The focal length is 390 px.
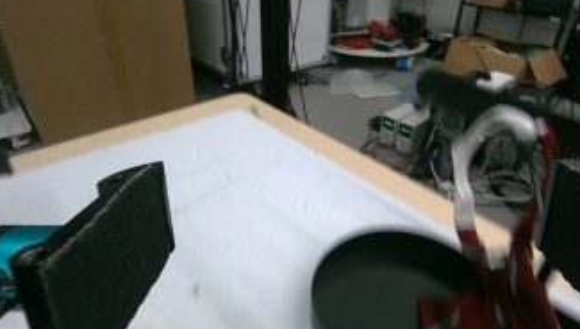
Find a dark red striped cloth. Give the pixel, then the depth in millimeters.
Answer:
(495, 322), 262 millimeters

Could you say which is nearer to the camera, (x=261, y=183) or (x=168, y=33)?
(x=261, y=183)

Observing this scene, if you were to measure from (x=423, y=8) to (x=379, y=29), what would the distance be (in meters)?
0.571

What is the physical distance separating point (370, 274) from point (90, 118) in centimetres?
180.5

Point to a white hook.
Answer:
(463, 174)

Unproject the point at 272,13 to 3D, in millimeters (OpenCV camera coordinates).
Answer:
(-60, -525, 1347)

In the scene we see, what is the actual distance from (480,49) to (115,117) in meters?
2.114

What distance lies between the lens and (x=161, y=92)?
2.004 m

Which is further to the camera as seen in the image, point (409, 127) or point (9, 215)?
point (409, 127)

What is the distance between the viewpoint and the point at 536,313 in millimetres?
221

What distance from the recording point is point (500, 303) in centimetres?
25.2

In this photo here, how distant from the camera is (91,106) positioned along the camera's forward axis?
1818 millimetres

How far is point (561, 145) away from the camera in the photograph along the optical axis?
0.208 m

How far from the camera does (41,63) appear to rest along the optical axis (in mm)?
1617

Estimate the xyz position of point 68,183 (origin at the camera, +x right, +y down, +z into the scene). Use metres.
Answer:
(-0.269, 0.023, 0.487)

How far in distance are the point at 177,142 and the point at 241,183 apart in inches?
5.80

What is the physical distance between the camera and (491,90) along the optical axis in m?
0.237

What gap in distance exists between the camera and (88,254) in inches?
2.55

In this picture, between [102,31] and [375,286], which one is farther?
[102,31]
